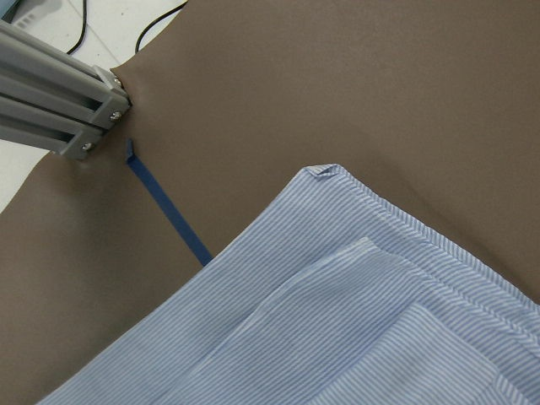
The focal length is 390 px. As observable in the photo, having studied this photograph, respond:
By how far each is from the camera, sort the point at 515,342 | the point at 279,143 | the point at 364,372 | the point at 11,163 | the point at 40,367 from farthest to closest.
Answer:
the point at 11,163, the point at 40,367, the point at 279,143, the point at 364,372, the point at 515,342

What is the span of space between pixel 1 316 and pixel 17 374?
0.049 m

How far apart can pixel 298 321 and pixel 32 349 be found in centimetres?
22.6

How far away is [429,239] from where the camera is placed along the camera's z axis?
0.743 feet

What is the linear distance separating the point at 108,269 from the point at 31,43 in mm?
162

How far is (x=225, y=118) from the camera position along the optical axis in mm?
276

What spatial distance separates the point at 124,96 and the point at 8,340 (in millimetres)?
225

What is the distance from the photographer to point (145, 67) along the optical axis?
0.977ft

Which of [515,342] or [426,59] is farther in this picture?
[426,59]

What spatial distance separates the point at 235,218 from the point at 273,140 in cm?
5.9

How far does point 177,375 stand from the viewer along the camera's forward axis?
0.270 m

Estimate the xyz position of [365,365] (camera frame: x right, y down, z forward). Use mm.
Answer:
(56, 97, 231)

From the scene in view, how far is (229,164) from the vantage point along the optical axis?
0.273m

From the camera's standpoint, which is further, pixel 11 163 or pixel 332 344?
pixel 11 163

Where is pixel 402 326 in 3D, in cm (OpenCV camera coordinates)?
(7.7, 7.3, 22.7)

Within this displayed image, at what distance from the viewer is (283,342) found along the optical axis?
247 millimetres

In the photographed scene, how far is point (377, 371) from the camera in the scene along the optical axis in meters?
0.228

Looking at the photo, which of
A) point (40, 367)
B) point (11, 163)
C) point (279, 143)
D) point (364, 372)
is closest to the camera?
point (364, 372)

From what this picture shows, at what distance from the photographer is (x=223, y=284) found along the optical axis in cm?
24.9

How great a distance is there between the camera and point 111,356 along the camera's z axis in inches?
11.21

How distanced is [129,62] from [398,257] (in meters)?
0.241

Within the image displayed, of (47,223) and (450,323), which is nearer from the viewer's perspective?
(450,323)

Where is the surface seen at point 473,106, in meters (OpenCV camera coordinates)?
(0.118, -0.055, 0.228)
